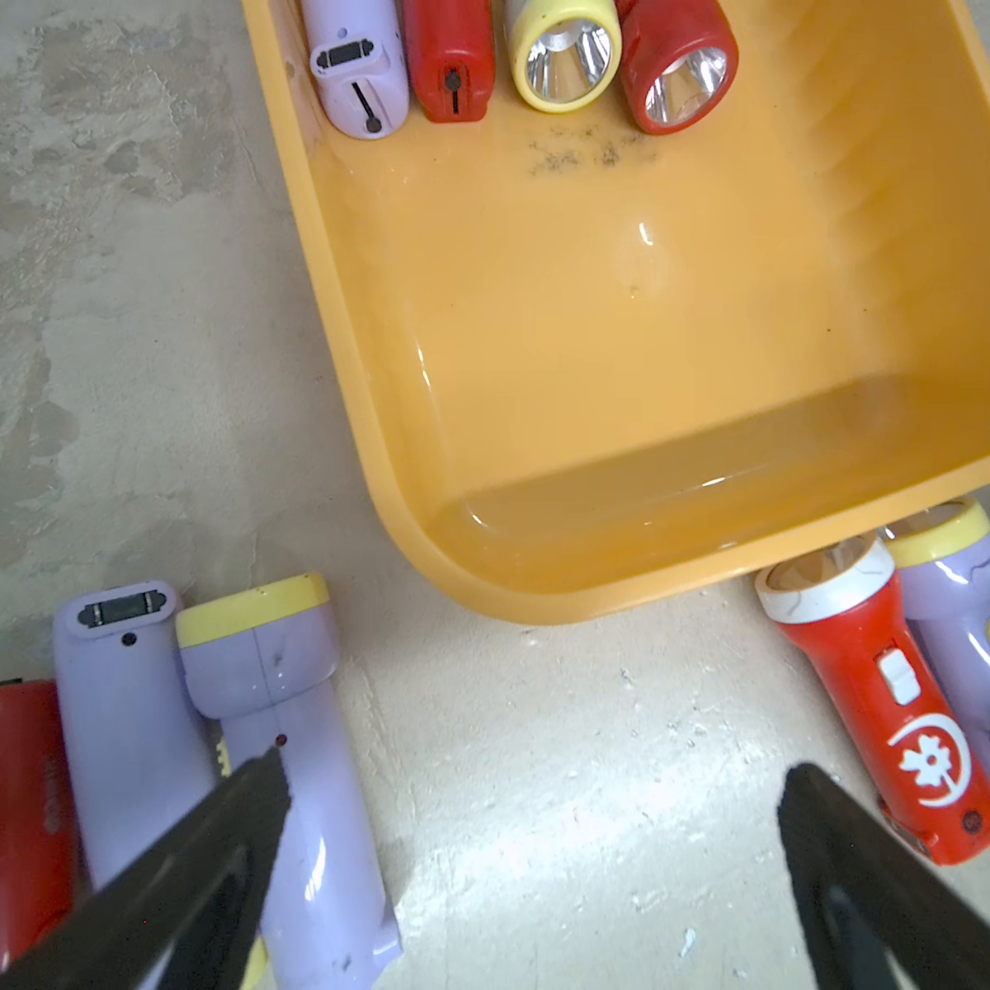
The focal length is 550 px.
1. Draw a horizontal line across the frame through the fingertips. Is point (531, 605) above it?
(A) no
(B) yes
(B) yes
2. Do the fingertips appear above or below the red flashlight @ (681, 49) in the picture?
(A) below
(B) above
(A) below
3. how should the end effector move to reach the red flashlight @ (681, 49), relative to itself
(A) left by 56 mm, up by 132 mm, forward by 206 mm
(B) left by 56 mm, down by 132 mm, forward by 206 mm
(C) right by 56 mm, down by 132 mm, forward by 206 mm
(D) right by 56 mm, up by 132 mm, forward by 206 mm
(D) right by 56 mm, up by 132 mm, forward by 206 mm
